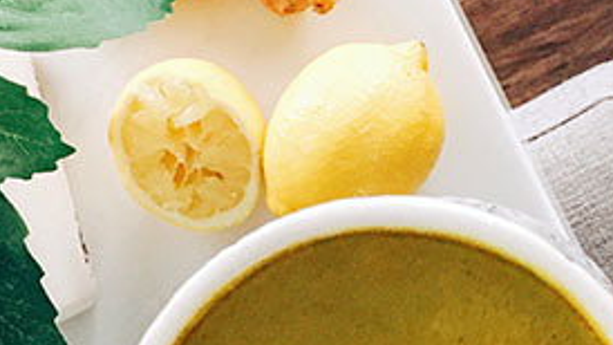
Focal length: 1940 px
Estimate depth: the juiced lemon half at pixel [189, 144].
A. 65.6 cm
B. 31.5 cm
A
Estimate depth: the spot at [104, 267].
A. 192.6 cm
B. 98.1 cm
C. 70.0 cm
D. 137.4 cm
C
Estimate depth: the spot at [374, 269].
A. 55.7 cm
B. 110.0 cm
A
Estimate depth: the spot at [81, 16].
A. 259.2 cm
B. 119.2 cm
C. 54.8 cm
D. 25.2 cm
C
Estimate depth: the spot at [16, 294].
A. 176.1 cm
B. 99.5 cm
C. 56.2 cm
C
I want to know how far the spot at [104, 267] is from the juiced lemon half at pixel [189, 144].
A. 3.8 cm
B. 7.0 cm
B
